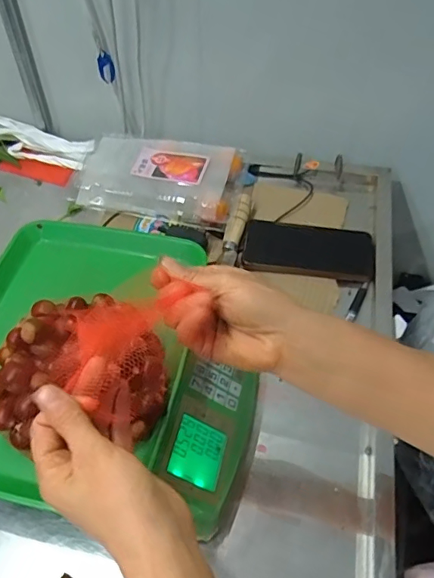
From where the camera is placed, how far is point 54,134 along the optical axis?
0.77 meters

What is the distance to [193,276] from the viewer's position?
0.36 meters

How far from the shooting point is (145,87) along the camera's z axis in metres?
0.72

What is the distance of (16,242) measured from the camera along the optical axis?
529mm

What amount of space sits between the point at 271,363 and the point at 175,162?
421 millimetres

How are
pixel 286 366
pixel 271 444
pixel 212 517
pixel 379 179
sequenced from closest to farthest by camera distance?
pixel 286 366 → pixel 212 517 → pixel 379 179 → pixel 271 444

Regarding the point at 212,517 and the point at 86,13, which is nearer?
the point at 212,517

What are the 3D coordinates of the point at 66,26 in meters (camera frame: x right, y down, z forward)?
(-0.205, -0.346, 0.668)

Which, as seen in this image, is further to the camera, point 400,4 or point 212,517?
point 400,4

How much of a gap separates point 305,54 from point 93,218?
401mm

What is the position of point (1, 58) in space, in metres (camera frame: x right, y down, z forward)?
(-0.318, -0.332, 0.716)

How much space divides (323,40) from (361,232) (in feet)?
0.94

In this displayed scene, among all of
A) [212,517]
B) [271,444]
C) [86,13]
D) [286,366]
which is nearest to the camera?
[286,366]

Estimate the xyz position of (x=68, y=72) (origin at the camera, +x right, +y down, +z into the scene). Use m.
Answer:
(-0.220, -0.310, 0.722)

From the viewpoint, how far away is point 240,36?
0.75m

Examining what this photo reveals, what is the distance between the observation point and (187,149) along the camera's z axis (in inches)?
28.38

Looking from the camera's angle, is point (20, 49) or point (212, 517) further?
point (20, 49)

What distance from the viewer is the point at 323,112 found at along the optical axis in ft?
2.95

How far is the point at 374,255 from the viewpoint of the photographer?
67.1 cm

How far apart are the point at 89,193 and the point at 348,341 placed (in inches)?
17.69

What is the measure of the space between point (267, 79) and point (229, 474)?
63.6 cm

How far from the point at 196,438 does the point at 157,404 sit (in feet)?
0.24

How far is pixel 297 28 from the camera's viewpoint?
731 mm
